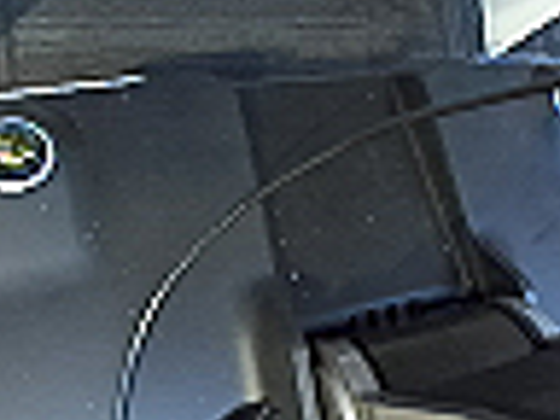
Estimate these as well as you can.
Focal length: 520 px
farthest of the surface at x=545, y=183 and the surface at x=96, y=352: surface at x=545, y=183
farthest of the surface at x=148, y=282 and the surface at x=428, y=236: surface at x=428, y=236
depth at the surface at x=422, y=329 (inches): 15
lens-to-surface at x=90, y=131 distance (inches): 17
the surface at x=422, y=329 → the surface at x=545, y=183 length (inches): 10
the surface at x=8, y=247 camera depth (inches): 15
